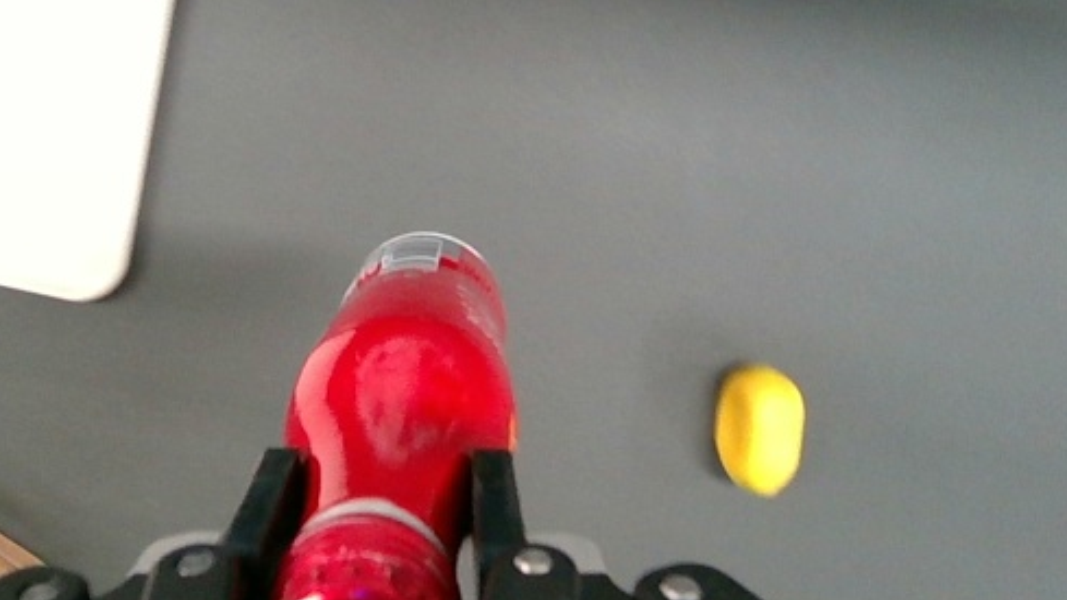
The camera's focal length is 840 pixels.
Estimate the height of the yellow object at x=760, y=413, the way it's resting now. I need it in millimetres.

It's 43 mm tall.

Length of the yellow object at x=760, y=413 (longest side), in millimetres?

About 82 mm, I think.

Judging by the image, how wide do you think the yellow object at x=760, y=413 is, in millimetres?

roughly 54 mm

